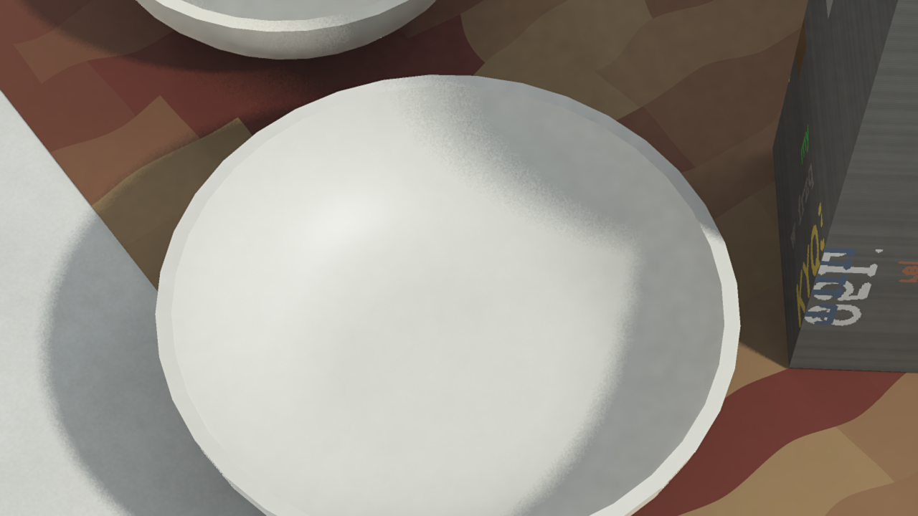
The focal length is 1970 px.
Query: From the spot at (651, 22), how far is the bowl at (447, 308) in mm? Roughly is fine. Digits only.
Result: 95
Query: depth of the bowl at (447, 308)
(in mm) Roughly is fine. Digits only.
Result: 406
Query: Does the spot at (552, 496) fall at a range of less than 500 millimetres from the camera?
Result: Yes.
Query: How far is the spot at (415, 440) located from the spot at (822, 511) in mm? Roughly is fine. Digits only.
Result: 81
